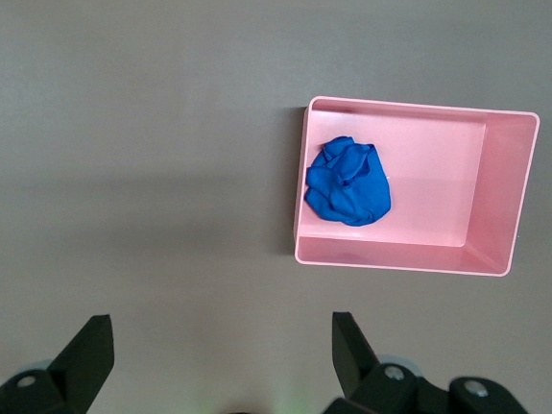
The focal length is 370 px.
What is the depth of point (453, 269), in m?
0.559
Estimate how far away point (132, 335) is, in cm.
68.2
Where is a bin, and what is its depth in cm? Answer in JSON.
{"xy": [504, 192], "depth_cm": 55.9}
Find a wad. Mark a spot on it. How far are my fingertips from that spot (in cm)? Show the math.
Where the fingertips would meet: pixel (222, 320), depth ≈ 16.4 cm
Wad: pixel (348, 182), depth ≈ 60.6 cm
Forward = object depth − fingertip depth = 60.6 − 16.4 = 44.2 cm
Right of the fingertips ≈ 17.7 cm
Down from the fingertips ≈ -6.5 cm
Total distance = √(forward² + right² + down²) = √(44.2² + 17.7² + (-6.5)²) = 48.1 cm
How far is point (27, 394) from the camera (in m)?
0.098
